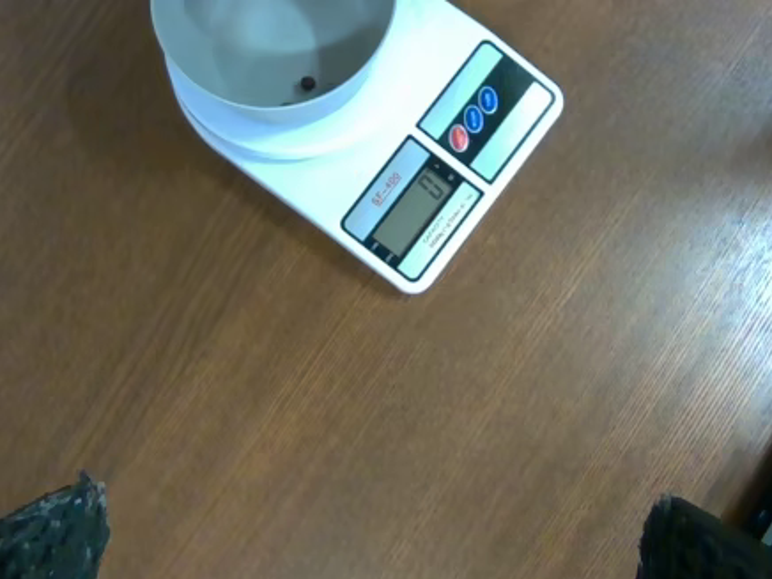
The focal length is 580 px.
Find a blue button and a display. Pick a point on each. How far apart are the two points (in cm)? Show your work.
Blue button: at (475, 117), depth ≈ 33.5 cm
Display: at (395, 232), depth ≈ 33.0 cm
Gap in the image plane ≈ 8.3 cm
Depth gap = 33.5 - 33.0 = 0.5 cm
Distance = sqrt(gap in the image plane^2 + depth gap^2) = sqrt(8.3^2 + 0.5^2) = 8.3 cm
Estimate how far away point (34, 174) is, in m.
0.358
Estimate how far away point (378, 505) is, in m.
0.333
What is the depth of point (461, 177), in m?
0.334
